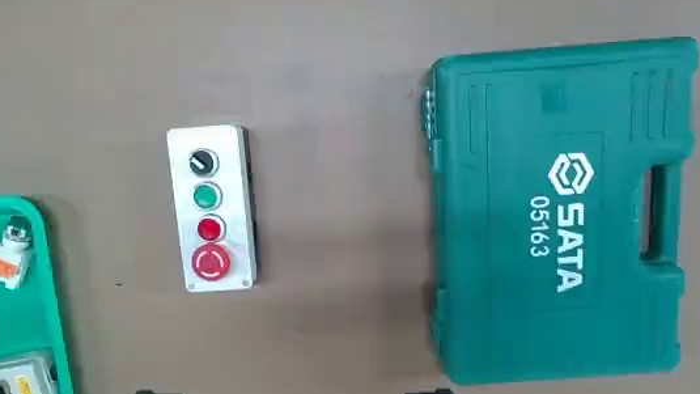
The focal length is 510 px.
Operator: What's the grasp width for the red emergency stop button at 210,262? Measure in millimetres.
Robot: 39 mm.
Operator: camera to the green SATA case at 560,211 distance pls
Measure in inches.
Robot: 20.0 in.
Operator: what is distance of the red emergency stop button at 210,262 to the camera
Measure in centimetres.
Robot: 50.7 cm.
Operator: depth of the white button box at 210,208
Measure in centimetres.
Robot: 50.8 cm.
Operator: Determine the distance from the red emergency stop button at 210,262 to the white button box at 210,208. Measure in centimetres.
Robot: 5.4 cm.
